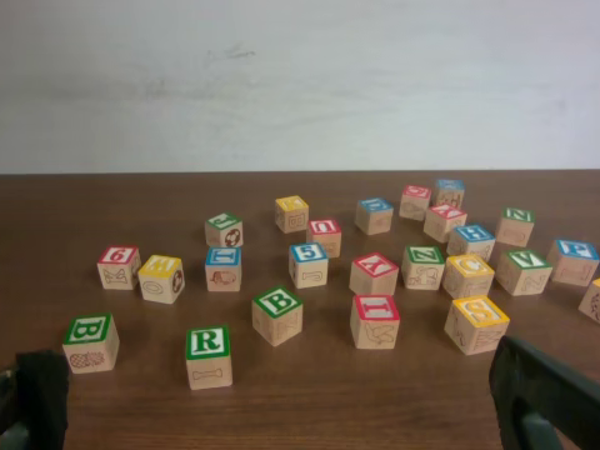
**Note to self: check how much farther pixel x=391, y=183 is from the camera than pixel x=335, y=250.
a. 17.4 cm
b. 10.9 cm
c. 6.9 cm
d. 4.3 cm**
a. 17.4 cm

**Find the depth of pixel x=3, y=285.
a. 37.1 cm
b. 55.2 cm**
a. 37.1 cm

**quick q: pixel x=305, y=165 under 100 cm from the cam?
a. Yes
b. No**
a. Yes

